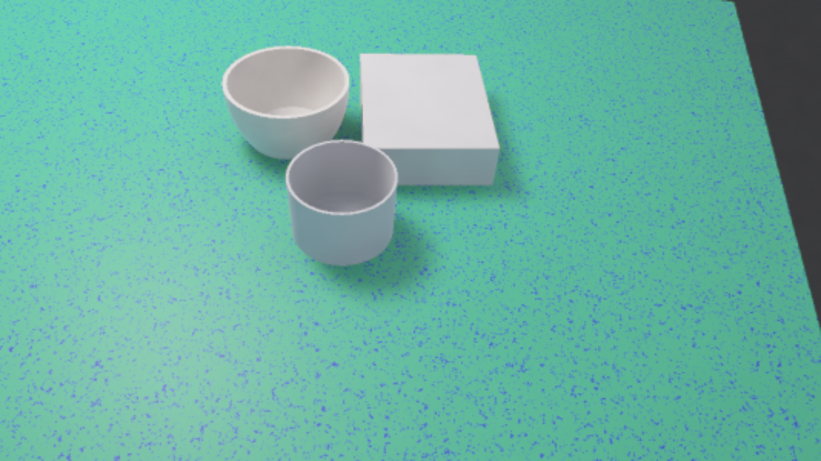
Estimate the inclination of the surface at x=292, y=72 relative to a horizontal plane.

78 degrees

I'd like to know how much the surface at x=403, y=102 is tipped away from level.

0 degrees

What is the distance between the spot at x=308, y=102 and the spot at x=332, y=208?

15.6 cm

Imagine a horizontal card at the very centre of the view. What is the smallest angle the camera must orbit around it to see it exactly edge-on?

46 degrees

